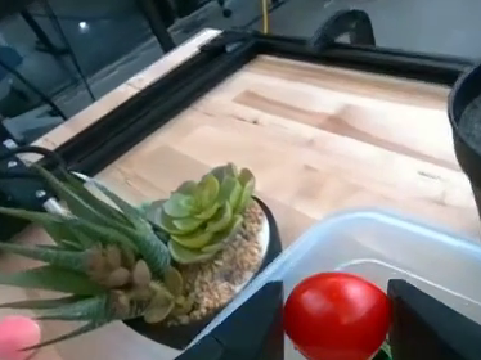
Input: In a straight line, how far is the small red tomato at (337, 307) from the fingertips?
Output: 14 millimetres
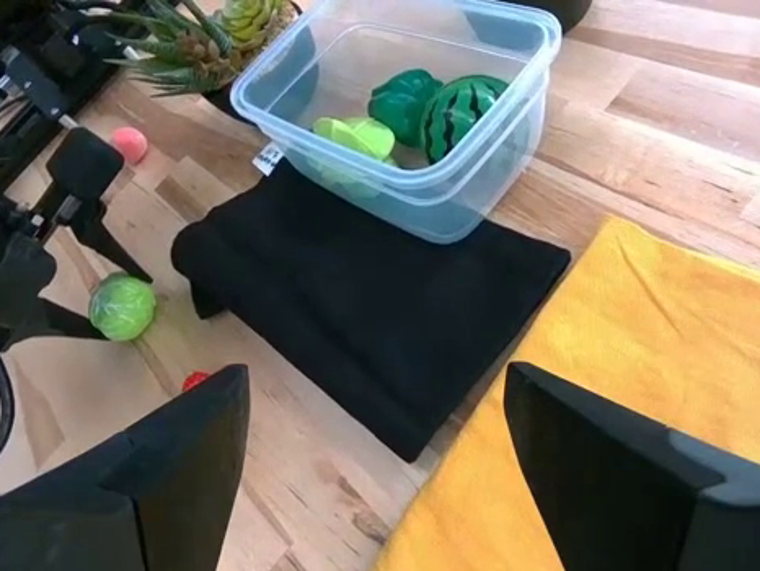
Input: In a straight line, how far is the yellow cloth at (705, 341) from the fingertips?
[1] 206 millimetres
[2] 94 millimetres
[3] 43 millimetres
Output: 1
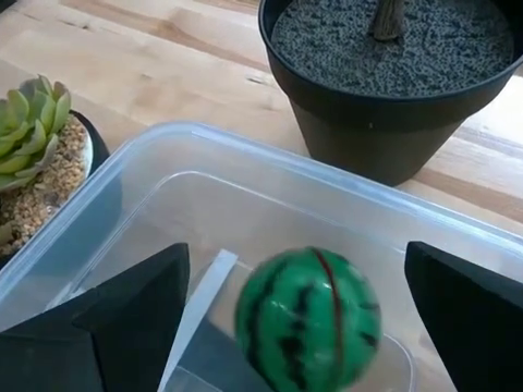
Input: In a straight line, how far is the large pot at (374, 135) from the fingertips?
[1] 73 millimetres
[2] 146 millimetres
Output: 1
